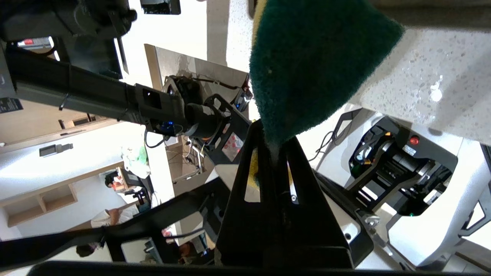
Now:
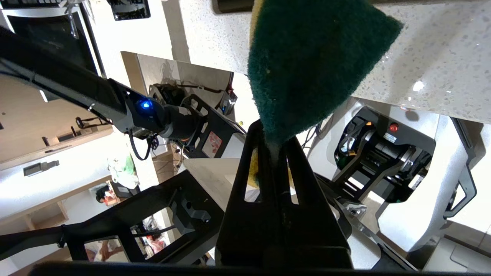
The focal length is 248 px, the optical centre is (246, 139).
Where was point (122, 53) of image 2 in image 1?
[145, 45]
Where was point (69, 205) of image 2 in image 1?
[79, 187]
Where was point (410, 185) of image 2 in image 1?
[425, 200]
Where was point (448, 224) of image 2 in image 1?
[462, 242]
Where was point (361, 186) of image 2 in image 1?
[375, 197]
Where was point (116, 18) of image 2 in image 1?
[144, 11]
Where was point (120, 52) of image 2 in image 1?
[143, 44]
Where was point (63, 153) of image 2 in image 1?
[77, 137]
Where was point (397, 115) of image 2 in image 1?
[419, 128]
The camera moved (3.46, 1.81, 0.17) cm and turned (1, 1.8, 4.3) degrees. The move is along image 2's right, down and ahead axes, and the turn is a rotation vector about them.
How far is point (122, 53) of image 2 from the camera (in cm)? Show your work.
Match in image 1: (145, 45)
Lens distortion: small
Without the rotation = (145, 45) rotated by (-1, -1.8, -4.3) degrees = (130, 57)
Shift in x = 130 - 122 = 8 px, too small to triangulate
Depth ≈ 105.3 cm
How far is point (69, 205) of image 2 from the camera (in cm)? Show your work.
Match in image 1: (79, 187)
Lens distortion: small
Without the rotation = (79, 187) rotated by (-1, -1.8, -4.3) degrees = (71, 206)
Shift in x = 71 - 69 = 2 px, too small to triangulate
Depth ≈ 393.0 cm
